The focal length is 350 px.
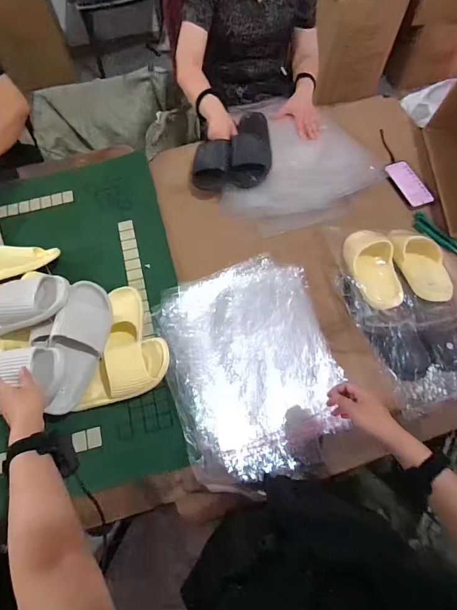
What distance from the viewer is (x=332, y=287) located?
830mm

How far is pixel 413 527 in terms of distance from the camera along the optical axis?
1.682ft

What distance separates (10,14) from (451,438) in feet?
8.24

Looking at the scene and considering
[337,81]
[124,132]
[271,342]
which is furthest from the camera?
[337,81]

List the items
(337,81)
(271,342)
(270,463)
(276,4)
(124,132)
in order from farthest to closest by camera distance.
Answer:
(337,81)
(124,132)
(276,4)
(271,342)
(270,463)

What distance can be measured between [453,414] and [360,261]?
377 millimetres

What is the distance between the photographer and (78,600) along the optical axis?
11.61 inches

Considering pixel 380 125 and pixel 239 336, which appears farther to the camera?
pixel 380 125

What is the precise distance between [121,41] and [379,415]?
2.20 m

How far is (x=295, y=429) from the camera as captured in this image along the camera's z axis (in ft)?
2.35

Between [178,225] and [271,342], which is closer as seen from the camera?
[271,342]

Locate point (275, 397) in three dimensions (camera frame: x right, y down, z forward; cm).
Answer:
(9.9, 19.6, 73.6)

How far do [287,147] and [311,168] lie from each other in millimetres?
100

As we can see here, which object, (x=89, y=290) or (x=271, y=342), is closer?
(x=89, y=290)

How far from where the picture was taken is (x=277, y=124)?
101.0cm

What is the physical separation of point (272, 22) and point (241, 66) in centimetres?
13.9

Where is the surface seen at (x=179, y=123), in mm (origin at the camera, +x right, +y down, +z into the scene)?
(-173, -643, 1231)

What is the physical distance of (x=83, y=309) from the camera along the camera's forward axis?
69.0cm

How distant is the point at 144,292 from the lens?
0.83 meters

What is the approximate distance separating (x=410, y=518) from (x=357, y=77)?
1.93 metres

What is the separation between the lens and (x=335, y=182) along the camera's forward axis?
91.2 centimetres

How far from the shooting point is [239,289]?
828 mm

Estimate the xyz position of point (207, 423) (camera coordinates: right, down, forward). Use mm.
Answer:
(-42, 242, 707)
